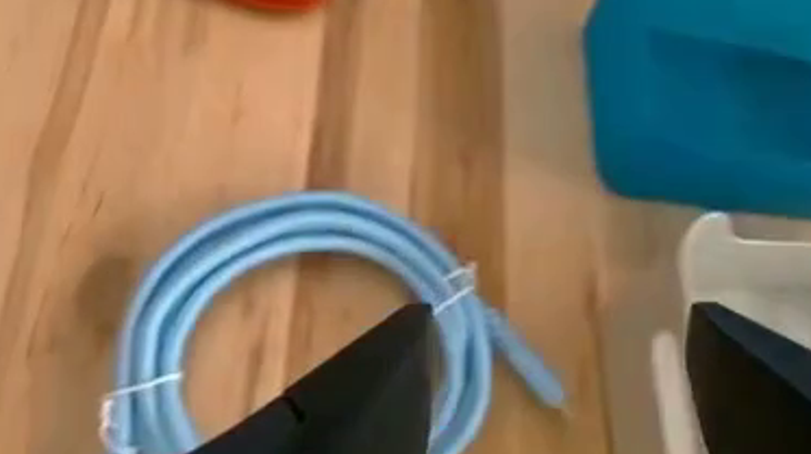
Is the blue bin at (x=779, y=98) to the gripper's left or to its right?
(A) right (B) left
(A)

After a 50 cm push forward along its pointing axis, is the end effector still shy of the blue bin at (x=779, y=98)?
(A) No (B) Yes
(A)

